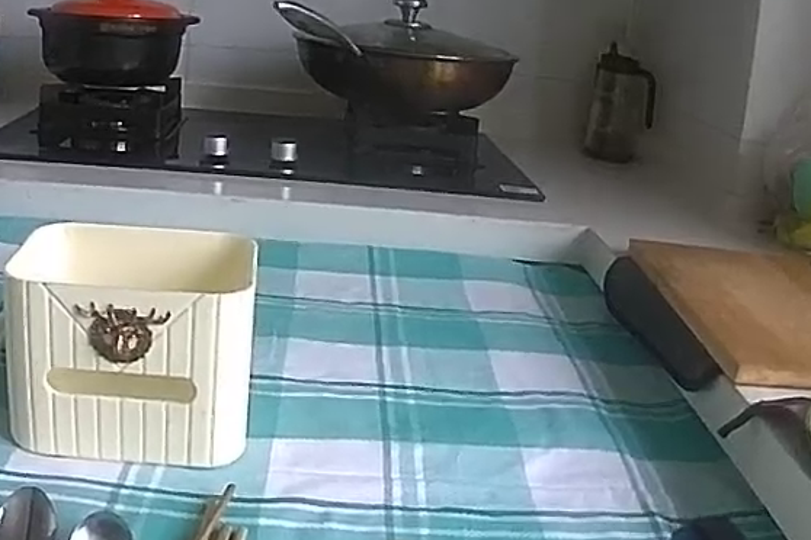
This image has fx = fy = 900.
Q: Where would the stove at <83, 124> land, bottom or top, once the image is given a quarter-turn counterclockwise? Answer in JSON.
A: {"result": "bottom"}
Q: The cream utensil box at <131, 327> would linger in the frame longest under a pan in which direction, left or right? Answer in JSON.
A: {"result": "left"}
